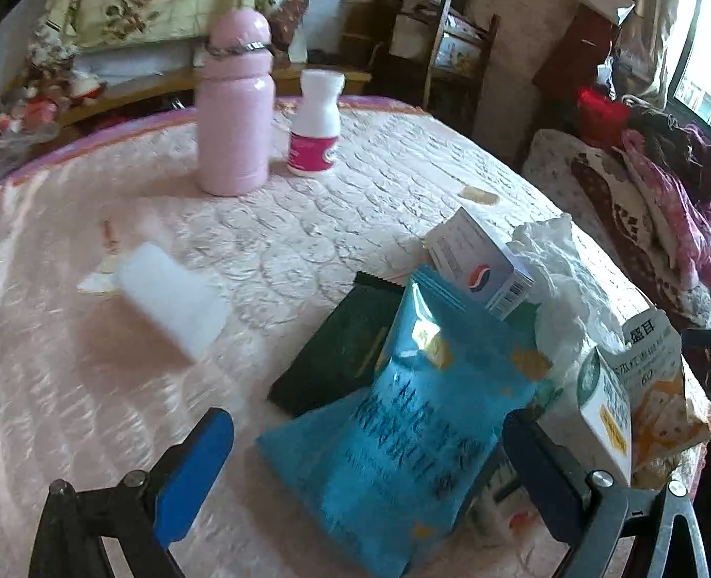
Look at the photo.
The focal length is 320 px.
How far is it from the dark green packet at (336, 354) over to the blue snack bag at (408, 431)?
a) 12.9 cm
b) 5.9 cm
b
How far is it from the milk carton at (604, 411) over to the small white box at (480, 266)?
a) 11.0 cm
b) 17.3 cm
a
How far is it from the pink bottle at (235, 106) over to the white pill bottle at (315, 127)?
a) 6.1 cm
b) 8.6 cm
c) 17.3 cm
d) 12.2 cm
b
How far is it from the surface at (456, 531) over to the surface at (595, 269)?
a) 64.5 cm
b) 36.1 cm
b
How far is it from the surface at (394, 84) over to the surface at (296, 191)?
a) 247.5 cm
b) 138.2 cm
b
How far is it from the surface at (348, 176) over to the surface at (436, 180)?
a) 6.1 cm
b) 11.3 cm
b
